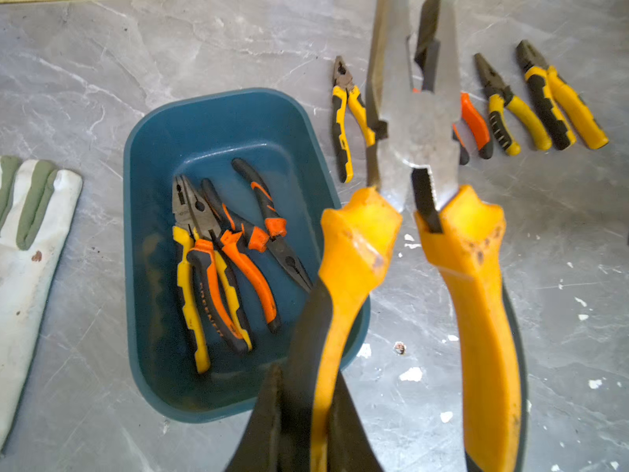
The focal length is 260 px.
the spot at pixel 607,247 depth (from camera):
29.7 cm
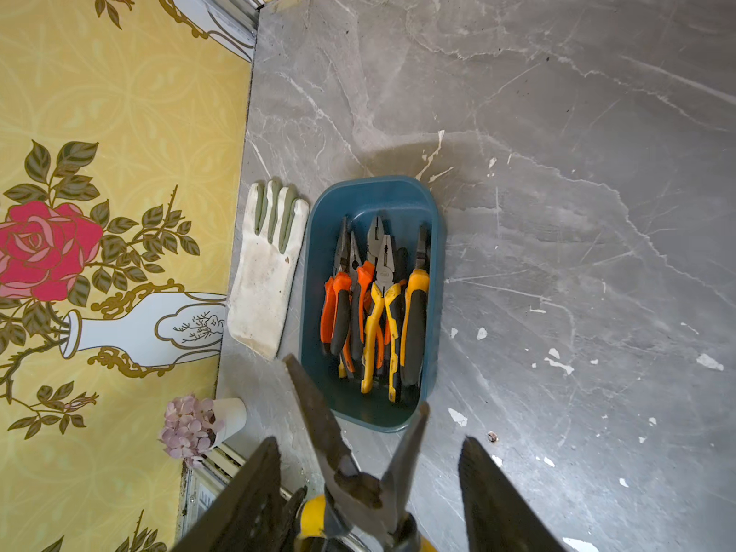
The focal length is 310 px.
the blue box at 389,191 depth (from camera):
34.9 cm
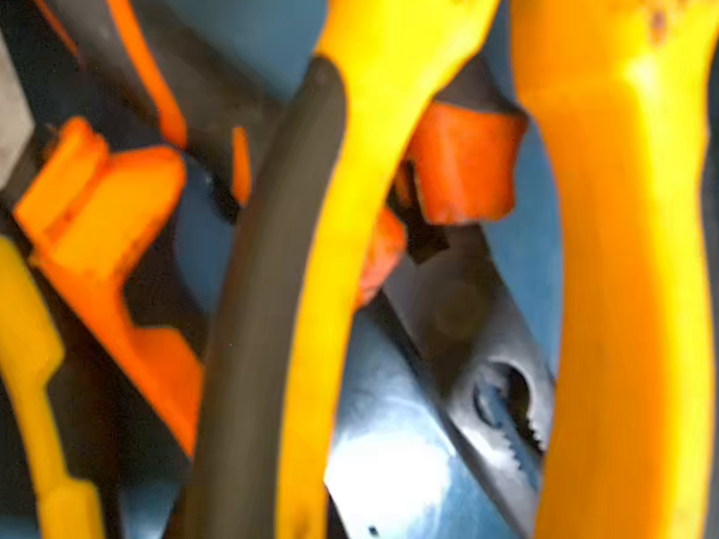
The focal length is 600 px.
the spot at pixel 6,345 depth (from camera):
7.7 cm
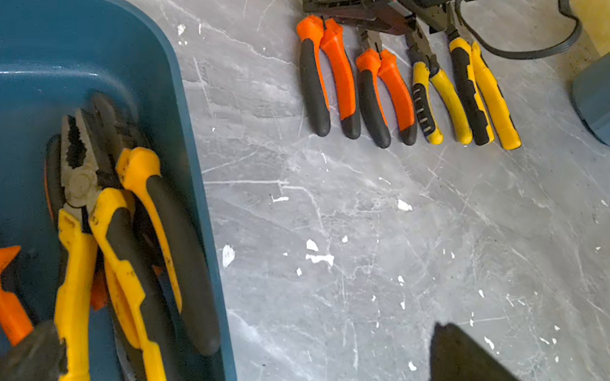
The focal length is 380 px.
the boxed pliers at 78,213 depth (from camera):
17.9 cm
